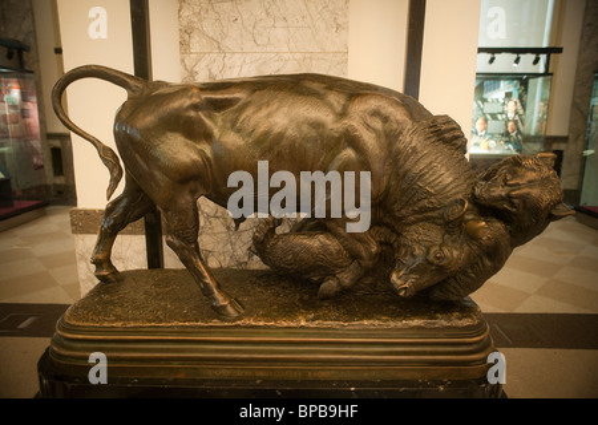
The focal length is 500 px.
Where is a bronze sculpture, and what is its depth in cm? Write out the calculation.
Position in the image: (328, 141)
Edges: (65, 125), (568, 213)
Apparent size = sqrt((568 - 65)^2 + (213 - 125)^2) = 511 px
Actual size: about 165.5 cm
Distance = focal length * actual size / apparent size = 500 * 165.5 / 511 = 161.9 cm
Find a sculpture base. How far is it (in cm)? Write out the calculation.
Position in the image: (266, 341)
Edges: (55, 338), (489, 345)
Apparent size = sqrt((489 - 55)^2 + (345 - 338)^2) = 434 px
Actual size: about 139.6 cm
Distance = focal length * actual size / apparent size = 500 * 139.6 / 434 = 160.8 cm
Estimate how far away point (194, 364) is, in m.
1.603
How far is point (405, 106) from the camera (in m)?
1.636
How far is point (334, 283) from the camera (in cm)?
173.9
